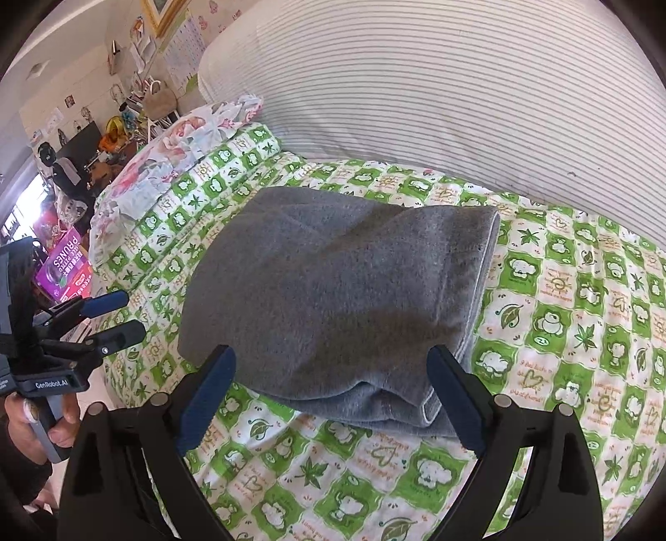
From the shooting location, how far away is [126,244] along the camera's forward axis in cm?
35.6

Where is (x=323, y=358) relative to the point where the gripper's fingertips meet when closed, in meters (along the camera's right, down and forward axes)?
(-0.006, 0.025, 0.053)

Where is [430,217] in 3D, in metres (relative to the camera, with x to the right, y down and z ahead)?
(0.076, -0.043, 0.182)

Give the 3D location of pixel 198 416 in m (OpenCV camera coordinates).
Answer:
(-0.045, 0.048, 0.069)

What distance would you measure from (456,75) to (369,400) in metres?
0.39

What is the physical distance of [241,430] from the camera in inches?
7.66

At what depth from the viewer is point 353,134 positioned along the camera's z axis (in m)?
0.41

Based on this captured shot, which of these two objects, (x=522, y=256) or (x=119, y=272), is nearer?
(x=522, y=256)

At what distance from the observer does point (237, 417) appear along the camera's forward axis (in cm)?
20.3

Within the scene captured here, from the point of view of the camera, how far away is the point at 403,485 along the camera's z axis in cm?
12.4

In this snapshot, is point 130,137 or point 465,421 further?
point 130,137

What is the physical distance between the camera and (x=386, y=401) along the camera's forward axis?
0.486 ft

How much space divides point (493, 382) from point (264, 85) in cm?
62.4

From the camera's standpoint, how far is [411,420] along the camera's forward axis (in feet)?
0.44

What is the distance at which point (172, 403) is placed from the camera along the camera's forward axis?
6.5 cm

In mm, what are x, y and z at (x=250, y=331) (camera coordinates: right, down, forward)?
(-69, 48, 210)

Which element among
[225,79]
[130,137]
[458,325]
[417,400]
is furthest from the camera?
[130,137]

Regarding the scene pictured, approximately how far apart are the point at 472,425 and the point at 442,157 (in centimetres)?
38.7

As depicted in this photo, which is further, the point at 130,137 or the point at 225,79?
the point at 130,137

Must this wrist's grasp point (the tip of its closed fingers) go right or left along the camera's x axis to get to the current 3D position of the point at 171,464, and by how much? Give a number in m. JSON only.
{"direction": "left", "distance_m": 0.041}

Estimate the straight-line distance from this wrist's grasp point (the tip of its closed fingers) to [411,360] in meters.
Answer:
0.05

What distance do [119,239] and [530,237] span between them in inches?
23.37

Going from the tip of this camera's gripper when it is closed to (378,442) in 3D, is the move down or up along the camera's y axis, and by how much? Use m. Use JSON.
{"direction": "down", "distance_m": 0.084}

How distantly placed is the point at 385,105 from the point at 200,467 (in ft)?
1.73

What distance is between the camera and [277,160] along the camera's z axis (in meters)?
0.45

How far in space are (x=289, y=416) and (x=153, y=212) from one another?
41.3cm

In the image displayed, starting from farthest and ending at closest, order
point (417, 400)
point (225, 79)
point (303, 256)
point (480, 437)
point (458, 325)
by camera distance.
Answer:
point (225, 79) → point (303, 256) → point (458, 325) → point (417, 400) → point (480, 437)
